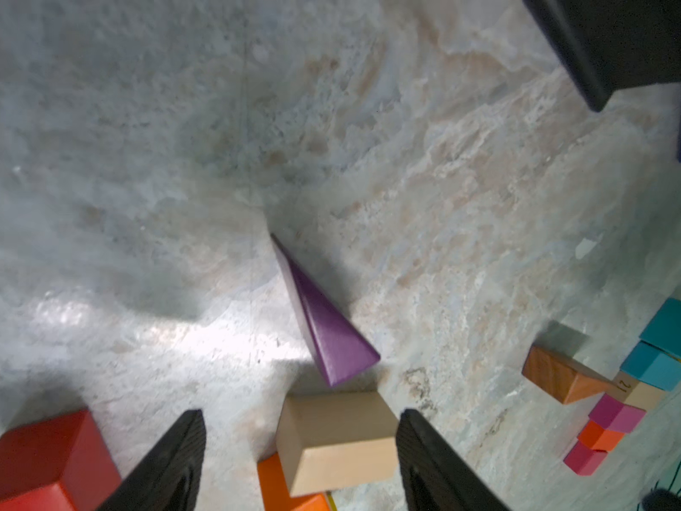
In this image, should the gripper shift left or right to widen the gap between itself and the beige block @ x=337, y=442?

Left

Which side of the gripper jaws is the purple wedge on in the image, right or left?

Right

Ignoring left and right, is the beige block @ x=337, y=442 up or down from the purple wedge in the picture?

Down

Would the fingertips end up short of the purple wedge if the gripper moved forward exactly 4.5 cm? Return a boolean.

False

